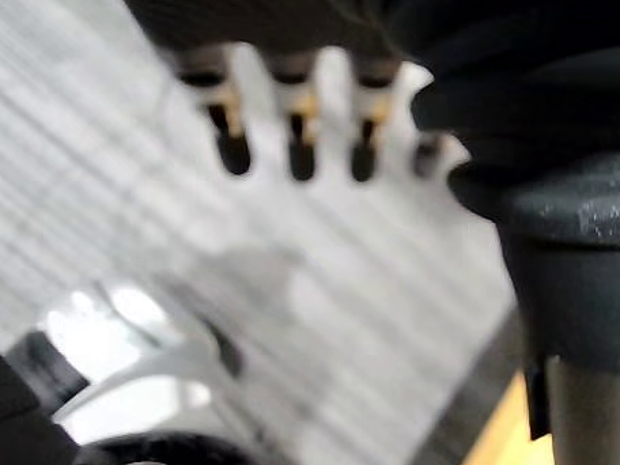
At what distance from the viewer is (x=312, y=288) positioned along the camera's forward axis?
24.89 inches

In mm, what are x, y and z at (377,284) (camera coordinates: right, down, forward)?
(110, 85, 665)

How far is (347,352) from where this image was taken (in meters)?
0.64

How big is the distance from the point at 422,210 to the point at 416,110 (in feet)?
2.12

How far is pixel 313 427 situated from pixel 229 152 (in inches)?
20.71

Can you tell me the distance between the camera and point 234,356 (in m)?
0.59

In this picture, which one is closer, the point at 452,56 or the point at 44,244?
the point at 452,56

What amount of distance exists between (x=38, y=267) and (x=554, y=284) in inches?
23.76

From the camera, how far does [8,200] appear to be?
530mm

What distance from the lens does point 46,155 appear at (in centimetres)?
54.9

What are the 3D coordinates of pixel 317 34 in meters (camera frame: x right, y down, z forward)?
(0.002, -0.049, 0.106)

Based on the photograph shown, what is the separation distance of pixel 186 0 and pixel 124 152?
536mm

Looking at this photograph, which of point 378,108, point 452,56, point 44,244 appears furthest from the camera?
point 44,244

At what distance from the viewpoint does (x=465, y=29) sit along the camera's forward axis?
6.3 centimetres

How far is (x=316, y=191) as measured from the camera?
651 millimetres

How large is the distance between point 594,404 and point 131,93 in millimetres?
632

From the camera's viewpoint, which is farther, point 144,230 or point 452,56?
point 144,230

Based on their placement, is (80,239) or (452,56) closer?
(452,56)

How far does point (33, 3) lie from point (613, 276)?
71.5cm

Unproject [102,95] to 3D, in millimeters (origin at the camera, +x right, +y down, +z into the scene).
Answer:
(-279, -183, 577)

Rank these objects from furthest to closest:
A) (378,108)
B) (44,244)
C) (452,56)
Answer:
(44,244), (378,108), (452,56)

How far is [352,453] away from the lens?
24.55 inches

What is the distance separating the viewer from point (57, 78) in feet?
1.85
